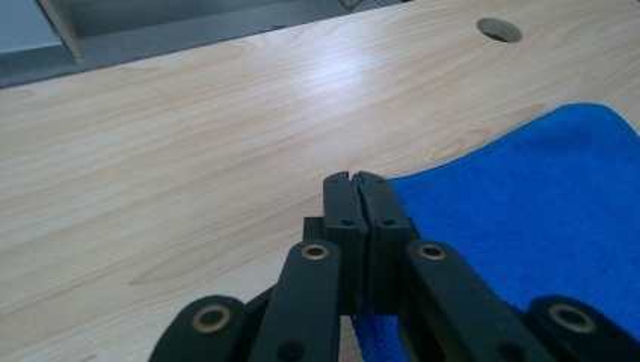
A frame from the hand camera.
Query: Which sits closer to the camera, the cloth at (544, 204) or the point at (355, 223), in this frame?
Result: The point at (355, 223)
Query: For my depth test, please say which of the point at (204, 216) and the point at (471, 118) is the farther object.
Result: The point at (471, 118)
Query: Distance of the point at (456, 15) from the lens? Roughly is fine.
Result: 36 cm
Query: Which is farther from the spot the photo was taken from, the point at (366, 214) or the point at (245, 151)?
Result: The point at (245, 151)
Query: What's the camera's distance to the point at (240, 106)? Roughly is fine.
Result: 24 cm
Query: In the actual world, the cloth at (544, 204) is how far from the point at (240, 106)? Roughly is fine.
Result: 22 cm
